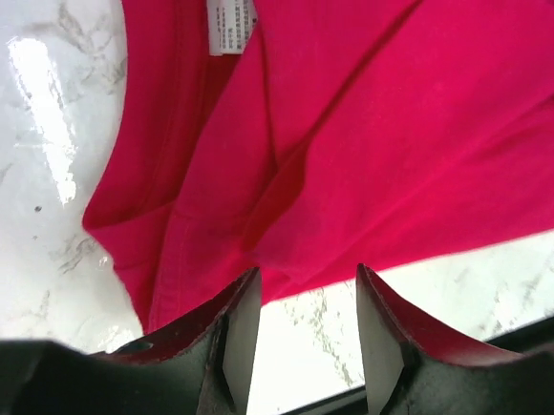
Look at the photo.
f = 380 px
**How far forward along the tool axis does the red cloth @ (392, 133) sit relative to the gripper's fingertips? In metres, please.**
0.062

